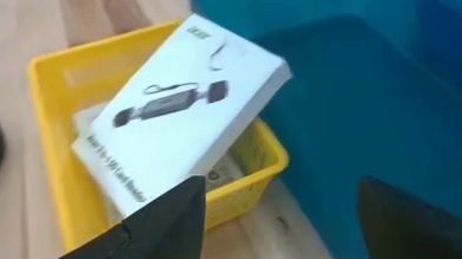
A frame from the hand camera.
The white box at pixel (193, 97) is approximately 11.7 centimetres in width.
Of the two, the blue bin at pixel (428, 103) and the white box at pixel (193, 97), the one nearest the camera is the white box.
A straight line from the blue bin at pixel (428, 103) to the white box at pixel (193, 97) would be 20.0 centimetres long.
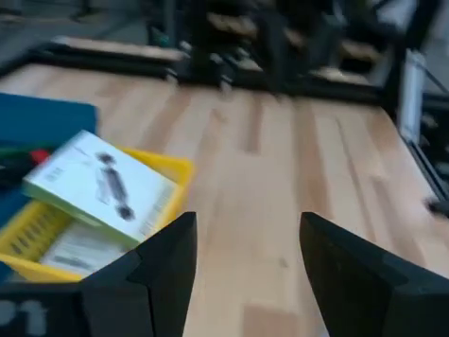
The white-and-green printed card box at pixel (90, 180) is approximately 10.9 centimetres in width.
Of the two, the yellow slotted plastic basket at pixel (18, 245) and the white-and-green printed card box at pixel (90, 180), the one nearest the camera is the yellow slotted plastic basket.
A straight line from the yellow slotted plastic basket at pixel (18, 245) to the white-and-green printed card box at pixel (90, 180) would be 7.3 centimetres long.
